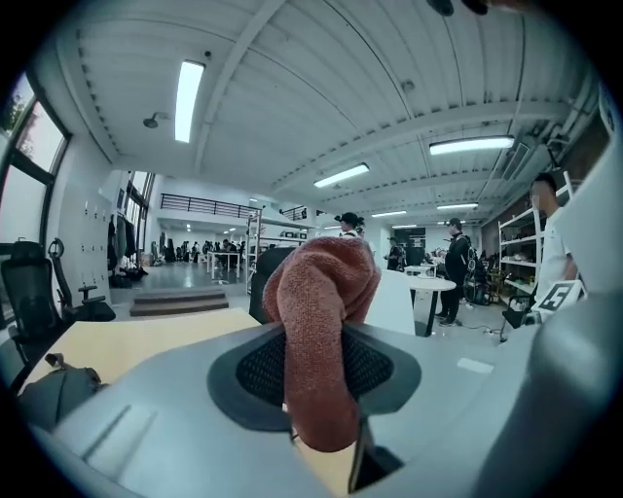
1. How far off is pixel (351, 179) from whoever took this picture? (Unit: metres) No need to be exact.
Approx. 3.34 m
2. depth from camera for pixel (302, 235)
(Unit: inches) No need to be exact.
Approx. 160 in
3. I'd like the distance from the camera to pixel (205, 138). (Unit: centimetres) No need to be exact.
Approx. 156 cm
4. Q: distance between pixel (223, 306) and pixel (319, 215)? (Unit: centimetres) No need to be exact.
Approx. 405 cm
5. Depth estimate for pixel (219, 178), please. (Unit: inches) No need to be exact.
Approx. 112 in
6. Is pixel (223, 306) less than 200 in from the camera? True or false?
True
